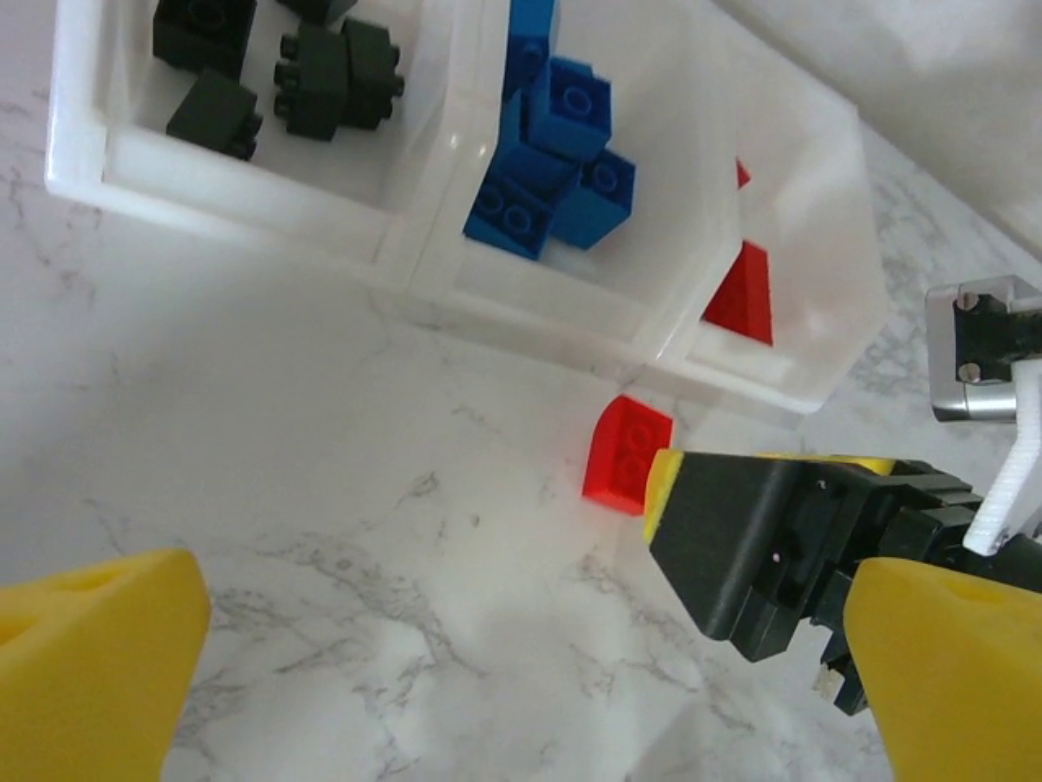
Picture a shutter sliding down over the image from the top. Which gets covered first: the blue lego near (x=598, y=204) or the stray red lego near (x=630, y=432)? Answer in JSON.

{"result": "the blue lego"}

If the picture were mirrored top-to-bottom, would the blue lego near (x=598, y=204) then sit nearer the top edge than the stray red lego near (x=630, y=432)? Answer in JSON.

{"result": "no"}

